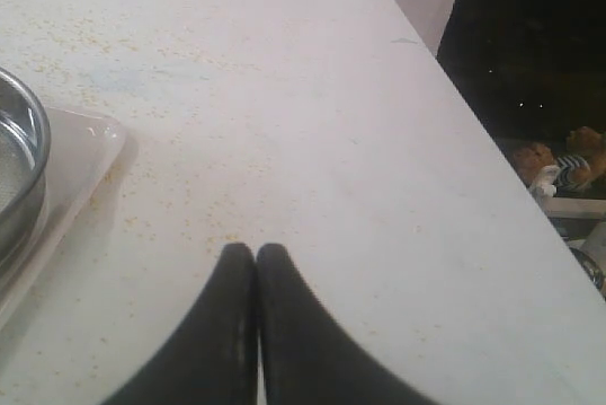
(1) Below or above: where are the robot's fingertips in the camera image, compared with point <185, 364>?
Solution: Above.
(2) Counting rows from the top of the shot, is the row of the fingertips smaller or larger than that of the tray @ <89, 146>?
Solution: Larger.
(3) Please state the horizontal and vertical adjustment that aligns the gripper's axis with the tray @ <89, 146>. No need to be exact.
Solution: 11 cm left and 7 cm down.
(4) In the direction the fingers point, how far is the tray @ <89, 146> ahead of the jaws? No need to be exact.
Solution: 26 cm.
